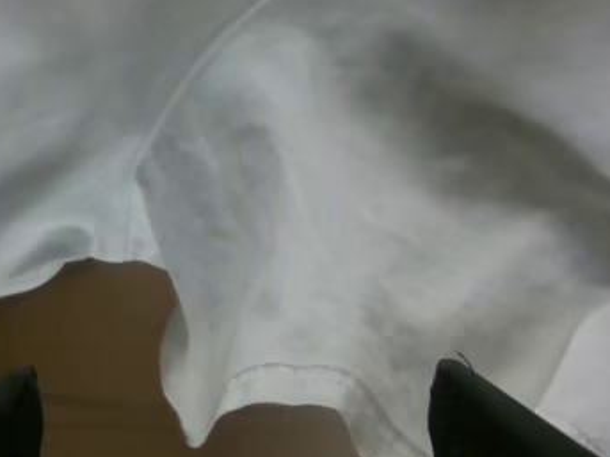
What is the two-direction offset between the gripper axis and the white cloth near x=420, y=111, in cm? right 3.8 cm, up 3.8 cm
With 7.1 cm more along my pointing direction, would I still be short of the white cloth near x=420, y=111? no
